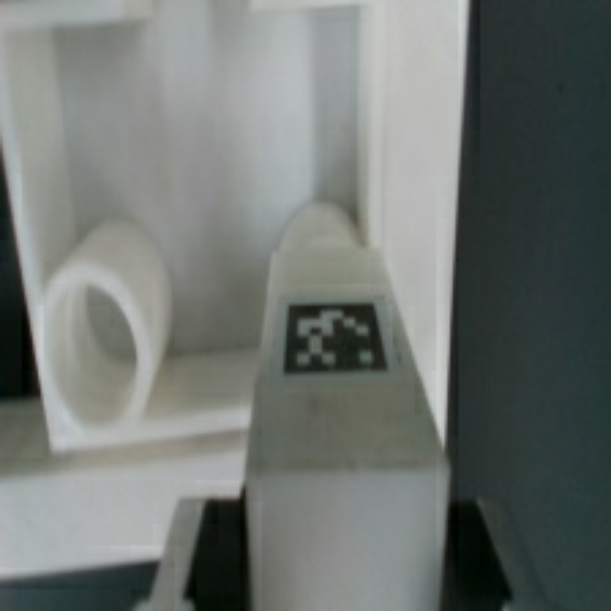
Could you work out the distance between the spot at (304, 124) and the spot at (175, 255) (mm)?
Estimated: 51 millimetres.
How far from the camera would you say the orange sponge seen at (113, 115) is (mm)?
I'd need a view that shows the orange sponge, and this one doesn't.
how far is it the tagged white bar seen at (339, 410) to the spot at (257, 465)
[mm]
Estimated: 15 millimetres.
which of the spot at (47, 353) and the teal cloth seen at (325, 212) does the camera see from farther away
I can't spot any teal cloth.
